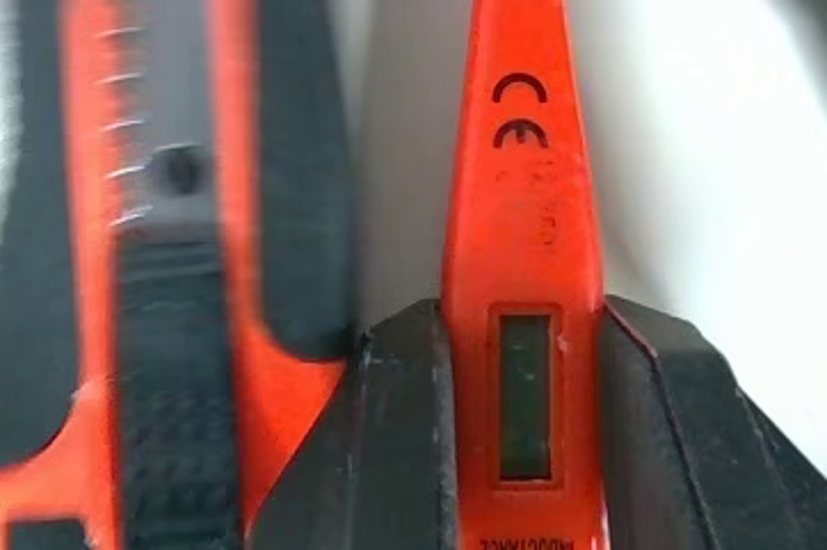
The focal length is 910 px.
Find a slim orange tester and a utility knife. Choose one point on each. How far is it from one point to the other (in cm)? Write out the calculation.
Slim orange tester: at (519, 167), depth ≈ 9.1 cm
Utility knife: at (151, 192), depth ≈ 8.8 cm
Difference in the image plane ≈ 3.6 cm
Depth difference = 9.1 - 8.8 = 0.3 cm
Distance = sqrt(difference in the image plane^2 + depth difference^2) = sqrt(3.6^2 + 0.3^2) = 3.6 cm
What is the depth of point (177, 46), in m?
0.089
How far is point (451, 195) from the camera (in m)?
0.093
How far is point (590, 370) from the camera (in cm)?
9.1
